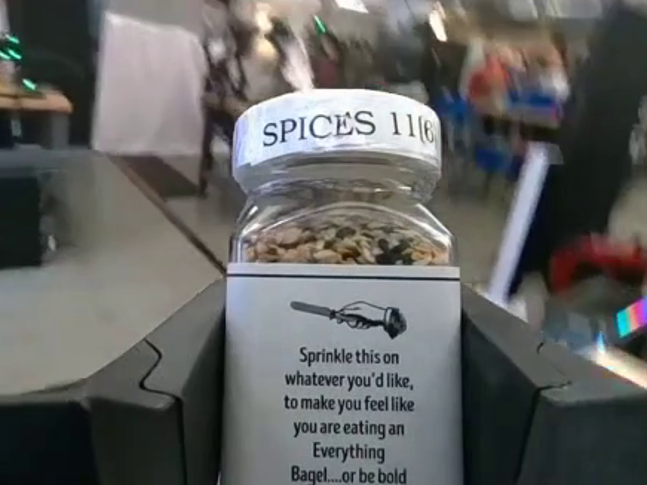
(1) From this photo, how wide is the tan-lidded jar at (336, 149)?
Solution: about 40 millimetres
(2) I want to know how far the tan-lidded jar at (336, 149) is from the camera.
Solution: about 84 millimetres
